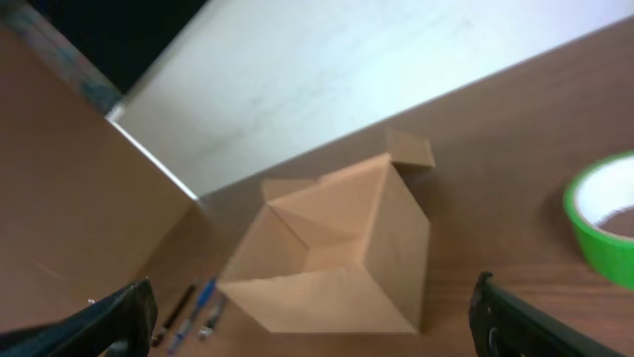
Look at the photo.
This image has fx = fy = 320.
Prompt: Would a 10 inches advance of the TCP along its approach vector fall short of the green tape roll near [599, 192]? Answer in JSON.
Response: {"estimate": false}

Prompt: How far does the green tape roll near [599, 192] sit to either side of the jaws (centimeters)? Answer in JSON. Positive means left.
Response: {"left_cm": -22.2}

